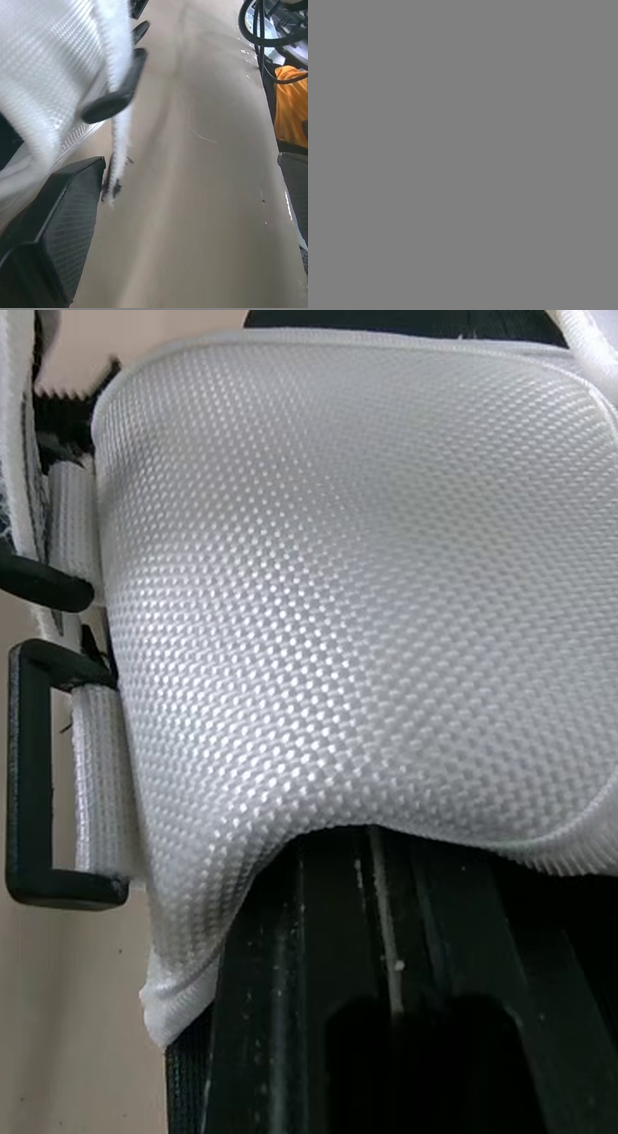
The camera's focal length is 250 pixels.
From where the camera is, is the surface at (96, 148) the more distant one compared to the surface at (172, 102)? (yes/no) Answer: No.
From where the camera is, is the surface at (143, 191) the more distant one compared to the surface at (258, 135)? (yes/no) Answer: No.
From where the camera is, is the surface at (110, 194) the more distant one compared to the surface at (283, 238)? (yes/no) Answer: No.
